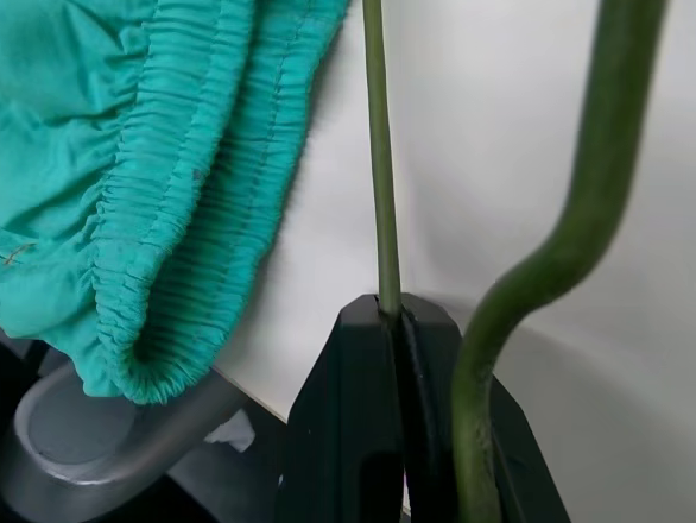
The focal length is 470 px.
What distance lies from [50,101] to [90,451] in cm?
22.7

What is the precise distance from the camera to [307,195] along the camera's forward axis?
0.109 meters

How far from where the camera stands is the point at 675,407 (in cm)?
9.0

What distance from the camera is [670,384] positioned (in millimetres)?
90

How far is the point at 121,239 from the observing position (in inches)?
3.79

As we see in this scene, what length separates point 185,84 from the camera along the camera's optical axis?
9.6cm

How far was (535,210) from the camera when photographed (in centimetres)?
9.5

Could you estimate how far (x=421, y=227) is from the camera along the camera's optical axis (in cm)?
10.1

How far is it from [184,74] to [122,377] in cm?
6.5

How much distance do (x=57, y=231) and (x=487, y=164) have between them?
9.6 cm

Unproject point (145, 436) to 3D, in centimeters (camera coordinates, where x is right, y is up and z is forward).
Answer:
(-12.3, -10.7, 27.9)

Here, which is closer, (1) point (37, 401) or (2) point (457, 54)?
(2) point (457, 54)

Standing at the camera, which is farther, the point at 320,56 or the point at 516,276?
the point at 320,56

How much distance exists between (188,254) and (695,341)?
0.343 ft

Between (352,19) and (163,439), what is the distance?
0.898 ft

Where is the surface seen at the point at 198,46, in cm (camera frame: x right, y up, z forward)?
(-3.1, 4.4, 9.5)

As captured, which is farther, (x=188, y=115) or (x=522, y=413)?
(x=188, y=115)

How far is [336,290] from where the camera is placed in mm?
109

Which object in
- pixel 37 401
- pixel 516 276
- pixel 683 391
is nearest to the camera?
pixel 516 276

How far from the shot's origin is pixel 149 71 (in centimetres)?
9.6

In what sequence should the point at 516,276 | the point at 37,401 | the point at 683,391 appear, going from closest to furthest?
1. the point at 516,276
2. the point at 683,391
3. the point at 37,401

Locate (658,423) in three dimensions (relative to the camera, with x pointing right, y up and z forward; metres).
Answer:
(0.060, -0.031, 0.090)
